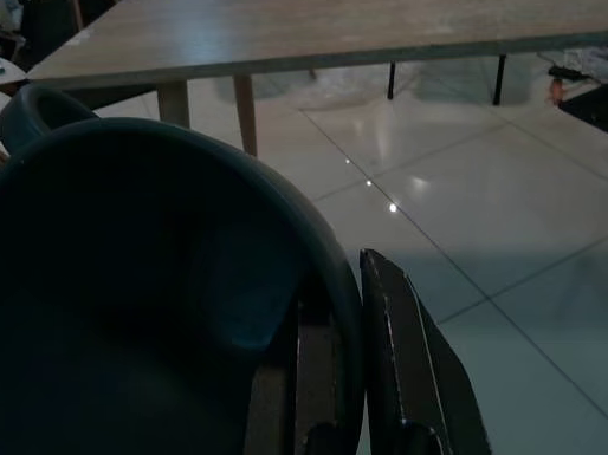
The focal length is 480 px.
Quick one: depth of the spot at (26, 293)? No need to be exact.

About 12 cm from the camera.

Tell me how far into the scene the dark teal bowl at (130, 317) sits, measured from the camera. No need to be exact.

It's roughly 14 cm from the lens.

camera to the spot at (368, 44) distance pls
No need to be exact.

Roughly 49 cm from the viewpoint.

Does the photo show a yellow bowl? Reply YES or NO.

NO

